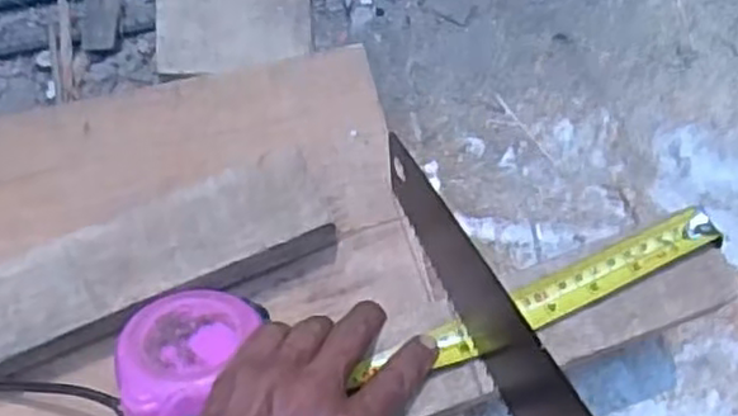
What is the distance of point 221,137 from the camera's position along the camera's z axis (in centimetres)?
52.2

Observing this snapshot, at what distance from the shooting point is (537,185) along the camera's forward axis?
1.929ft

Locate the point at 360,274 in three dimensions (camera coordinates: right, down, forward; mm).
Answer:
(-5, 38, 490)

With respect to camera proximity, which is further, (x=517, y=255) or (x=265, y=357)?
(x=517, y=255)

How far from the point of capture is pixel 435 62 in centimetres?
61.5

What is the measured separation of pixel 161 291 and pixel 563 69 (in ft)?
1.074

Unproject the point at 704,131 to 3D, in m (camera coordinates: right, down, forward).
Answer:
(0.233, -0.053, 0.601)

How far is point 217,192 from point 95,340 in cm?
10.3

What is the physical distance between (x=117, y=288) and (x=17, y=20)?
27.0 centimetres

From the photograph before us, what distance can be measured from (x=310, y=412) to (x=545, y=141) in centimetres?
30.6

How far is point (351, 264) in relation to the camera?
0.493 metres

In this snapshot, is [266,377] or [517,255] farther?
[517,255]

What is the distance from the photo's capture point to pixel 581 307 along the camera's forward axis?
446 millimetres

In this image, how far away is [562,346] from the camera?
1.448ft

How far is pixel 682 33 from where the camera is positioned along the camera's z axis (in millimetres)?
624

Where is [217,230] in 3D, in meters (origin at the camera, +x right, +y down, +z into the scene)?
(-0.081, 0.012, 0.461)

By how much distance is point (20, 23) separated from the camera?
619 mm

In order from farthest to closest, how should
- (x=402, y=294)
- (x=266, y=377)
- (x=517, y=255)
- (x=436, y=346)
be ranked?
(x=517, y=255)
(x=402, y=294)
(x=436, y=346)
(x=266, y=377)

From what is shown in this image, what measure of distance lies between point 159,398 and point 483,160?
0.287 metres

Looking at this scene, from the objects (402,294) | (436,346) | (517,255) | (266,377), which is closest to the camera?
(266,377)

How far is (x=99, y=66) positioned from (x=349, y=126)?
20.1cm

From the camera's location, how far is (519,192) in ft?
1.921

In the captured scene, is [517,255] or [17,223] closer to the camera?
[17,223]
